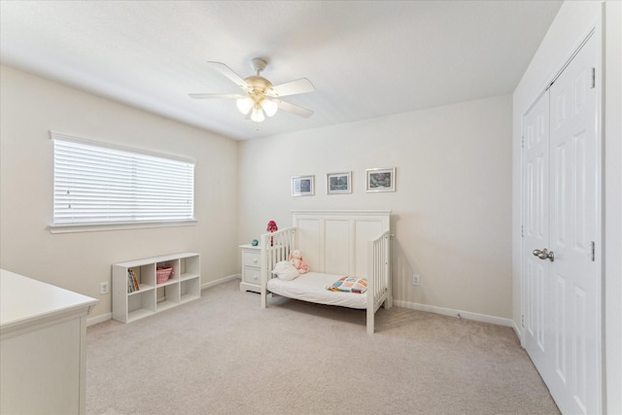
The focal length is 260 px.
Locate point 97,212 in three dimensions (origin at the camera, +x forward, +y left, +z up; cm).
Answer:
(280, 228, -5)

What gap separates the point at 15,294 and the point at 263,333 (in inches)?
72.0

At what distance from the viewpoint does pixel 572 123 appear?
1407 millimetres

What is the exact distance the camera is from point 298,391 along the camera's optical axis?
1729 mm

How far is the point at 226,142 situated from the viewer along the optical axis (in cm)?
439

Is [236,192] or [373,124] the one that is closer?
[373,124]

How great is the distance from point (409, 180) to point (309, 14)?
7.14ft

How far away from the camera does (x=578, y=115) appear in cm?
134

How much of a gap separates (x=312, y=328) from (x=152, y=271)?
6.41 feet

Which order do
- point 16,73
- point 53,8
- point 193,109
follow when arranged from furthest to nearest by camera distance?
point 193,109, point 16,73, point 53,8

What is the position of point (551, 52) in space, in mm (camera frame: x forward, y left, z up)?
(1700, -1560, 1002)

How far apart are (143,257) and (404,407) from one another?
10.2 feet

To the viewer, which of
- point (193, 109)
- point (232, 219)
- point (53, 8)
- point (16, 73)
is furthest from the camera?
point (232, 219)

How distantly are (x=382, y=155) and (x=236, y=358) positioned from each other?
273cm

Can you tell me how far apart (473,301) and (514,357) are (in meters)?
0.77

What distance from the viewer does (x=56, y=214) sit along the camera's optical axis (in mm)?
2506

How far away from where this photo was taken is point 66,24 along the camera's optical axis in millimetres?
1694

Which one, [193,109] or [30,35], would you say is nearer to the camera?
[30,35]

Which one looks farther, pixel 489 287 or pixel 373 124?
pixel 373 124

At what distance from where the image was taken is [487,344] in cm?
230

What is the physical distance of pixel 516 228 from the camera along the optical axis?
2514 mm

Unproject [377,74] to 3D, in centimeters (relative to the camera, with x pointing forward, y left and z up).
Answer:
(231, -59, 117)

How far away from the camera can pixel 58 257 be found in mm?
2502
